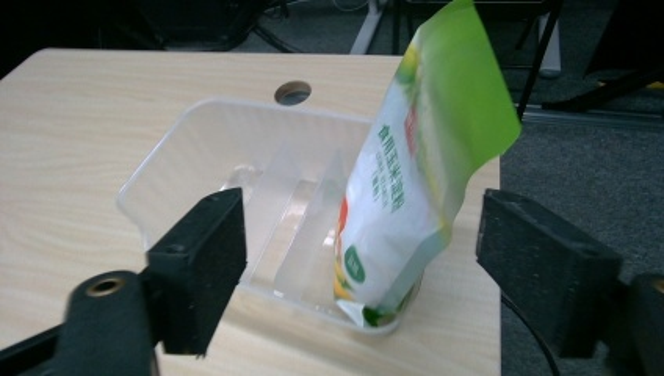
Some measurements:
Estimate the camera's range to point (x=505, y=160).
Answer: Approximately 1.074 metres.
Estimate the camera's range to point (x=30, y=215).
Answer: Approximately 0.399 metres.
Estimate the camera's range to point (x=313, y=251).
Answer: Approximately 0.303 metres.
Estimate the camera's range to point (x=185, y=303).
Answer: Approximately 0.067 metres.
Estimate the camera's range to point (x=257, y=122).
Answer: Approximately 0.315 metres.
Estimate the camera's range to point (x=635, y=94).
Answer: Approximately 1.097 metres.
